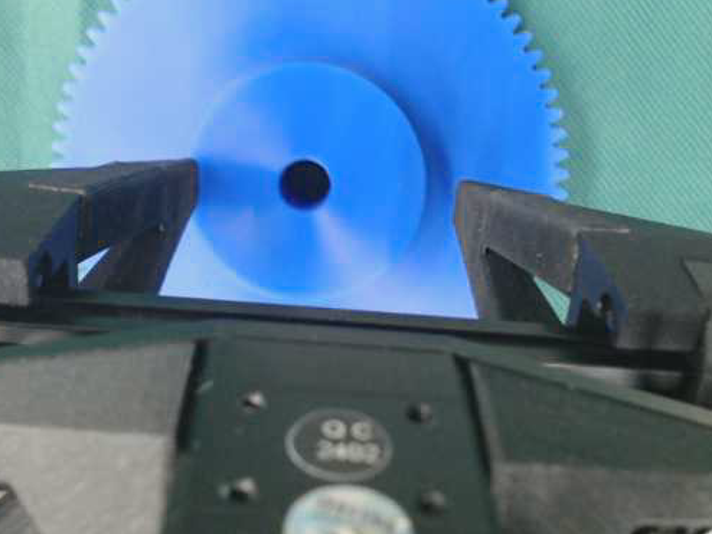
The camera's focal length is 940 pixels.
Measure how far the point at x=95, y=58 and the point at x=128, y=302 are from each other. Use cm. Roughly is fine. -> 9
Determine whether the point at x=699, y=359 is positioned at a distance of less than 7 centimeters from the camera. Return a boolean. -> false
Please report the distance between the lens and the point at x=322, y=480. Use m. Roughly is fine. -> 0.08
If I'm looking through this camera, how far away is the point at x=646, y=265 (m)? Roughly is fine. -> 0.13
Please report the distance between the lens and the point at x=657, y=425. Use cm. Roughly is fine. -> 9
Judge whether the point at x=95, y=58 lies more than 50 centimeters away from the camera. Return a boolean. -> false
